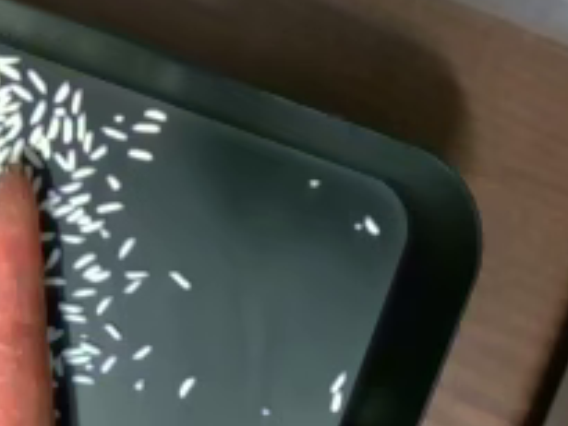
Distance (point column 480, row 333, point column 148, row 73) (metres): 0.119
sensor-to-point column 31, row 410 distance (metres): 0.233
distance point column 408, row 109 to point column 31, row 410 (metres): 0.130
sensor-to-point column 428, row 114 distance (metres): 0.255
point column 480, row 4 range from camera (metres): 0.248
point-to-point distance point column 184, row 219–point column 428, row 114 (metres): 0.074
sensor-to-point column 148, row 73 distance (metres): 0.246
